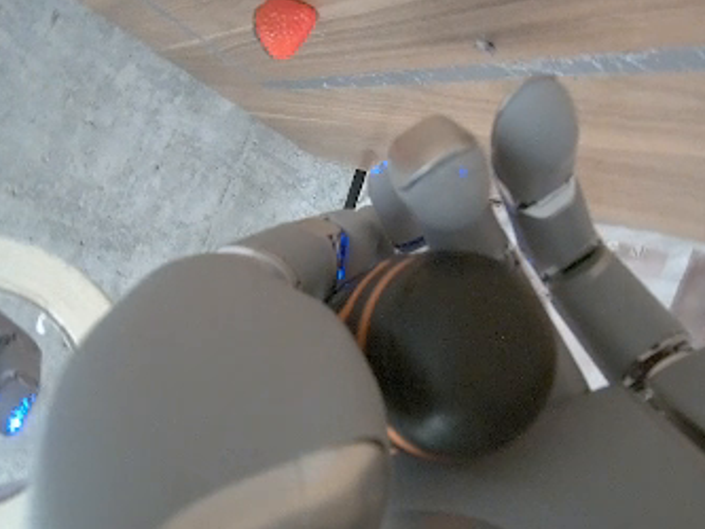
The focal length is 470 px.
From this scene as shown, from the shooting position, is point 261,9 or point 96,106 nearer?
point 261,9

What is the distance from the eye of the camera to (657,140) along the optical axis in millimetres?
314

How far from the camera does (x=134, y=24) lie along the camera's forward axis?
0.690 meters

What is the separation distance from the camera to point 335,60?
1.504ft

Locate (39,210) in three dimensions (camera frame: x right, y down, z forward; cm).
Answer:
(-47.7, -7.3, 75.6)

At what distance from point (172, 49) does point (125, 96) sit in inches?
4.84

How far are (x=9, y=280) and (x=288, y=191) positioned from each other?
795 millimetres

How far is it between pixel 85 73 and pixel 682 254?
82.4 cm

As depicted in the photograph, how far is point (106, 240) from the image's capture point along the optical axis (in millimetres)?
816

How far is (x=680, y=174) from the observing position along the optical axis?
1.107ft

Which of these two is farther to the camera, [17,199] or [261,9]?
[17,199]

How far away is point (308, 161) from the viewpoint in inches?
38.63

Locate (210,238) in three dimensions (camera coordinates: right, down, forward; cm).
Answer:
(-26.4, -4.3, 90.8)

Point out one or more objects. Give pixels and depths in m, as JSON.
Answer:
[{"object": "red toy strawberry", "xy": [282, 24], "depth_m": 0.380}]

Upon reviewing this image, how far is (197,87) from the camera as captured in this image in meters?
0.841

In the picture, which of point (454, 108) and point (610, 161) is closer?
point (610, 161)

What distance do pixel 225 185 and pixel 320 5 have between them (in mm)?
571

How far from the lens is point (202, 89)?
845 mm
